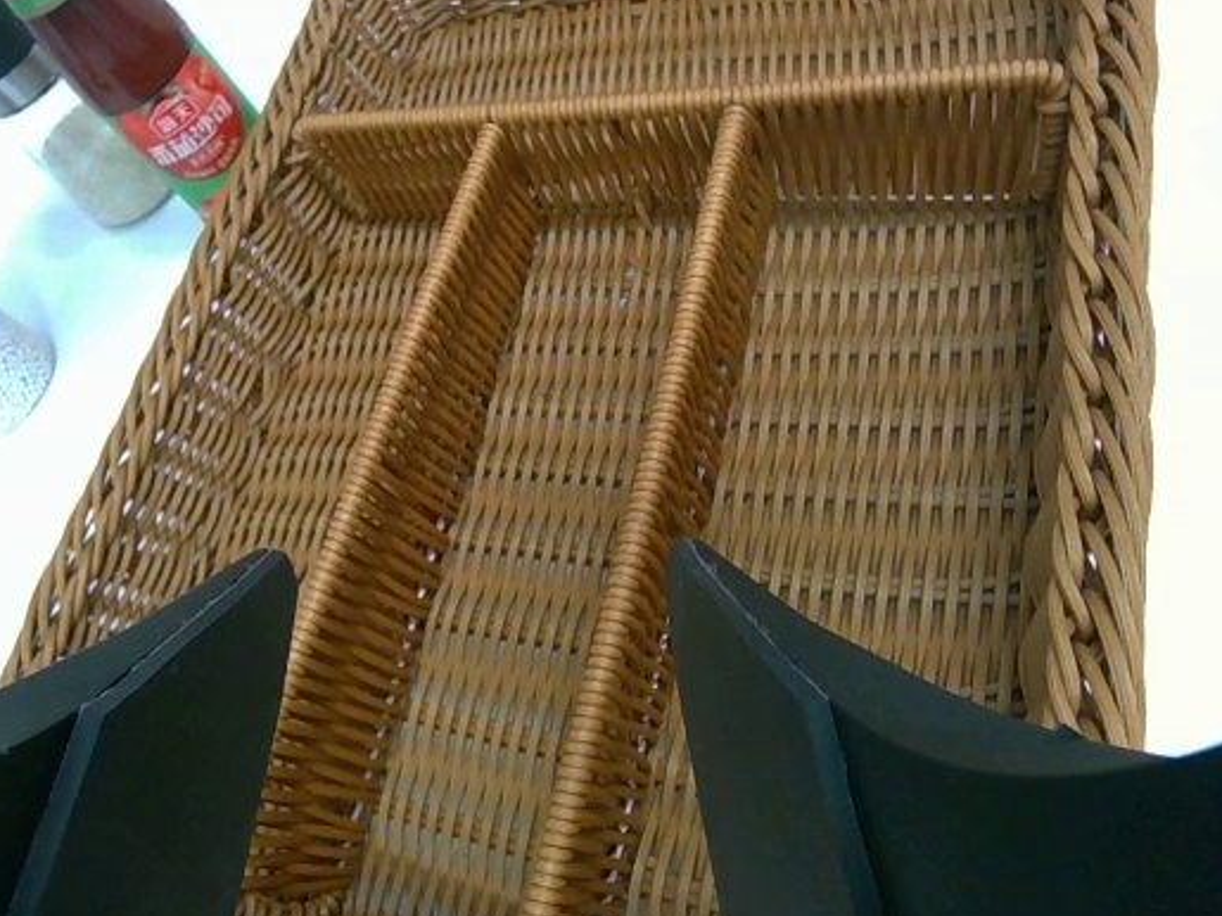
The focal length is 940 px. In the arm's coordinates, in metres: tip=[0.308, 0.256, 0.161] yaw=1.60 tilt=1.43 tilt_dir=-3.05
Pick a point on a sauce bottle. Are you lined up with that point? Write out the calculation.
Sauce bottle: pixel (103, 22)
Spot straight below the gripper: (624, 695)
Gap right in the picture: about -0.160 m
Gap up in the picture: about 0.250 m
Picture right, in the arm's axes = (cos(yaw), sin(yaw)) = (cos(1.60), sin(1.60)) = (-0.029, 1.000)
Picture up, in the arm's axes = (-sin(yaw), cos(yaw)) = (-1.000, -0.029)
Move = gap right * picture right + gap up * picture up = -0.160 * (-0.029, 1.000) + 0.250 * (-1.000, -0.029) = (-0.245, -0.167) m
Goal = tip + move = (0.308, 0.256) + (-0.245, -0.167) = (0.063, 0.089) m
Length of the move = sqrt((-0.245)^2 + (-0.167)^2) = 0.297 m
Lined up (within 0.02 m)? 0.297 >= 0.02, so no
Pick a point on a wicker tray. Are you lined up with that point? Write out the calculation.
Wicker tray: pixel (672, 205)
Spot straight below the gripper: (624, 695)
Gap right in the picture: about 0.020 m
Gap up in the picture: about 0.178 m
Picture right, in the arm's axes = (cos(yaw), sin(yaw)) = (cos(1.60), sin(1.60)) = (-0.029, 1.000)
Picture up, in the arm's axes = (-sin(yaw), cos(yaw)) = (-1.000, -0.029)
Move = gap right * picture right + gap up * picture up = 0.020 * (-0.029, 1.000) + 0.178 * (-1.000, -0.029) = (-0.179, 0.015) m
Goal = tip + move = (0.308, 0.256) + (-0.179, 0.015) = (0.129, 0.271) m
Length of the move = sqrt((-0.179)^2 + 0.015^2) = 0.180 m
Lined up (within 0.02 m)? 0.180 >= 0.02, so no
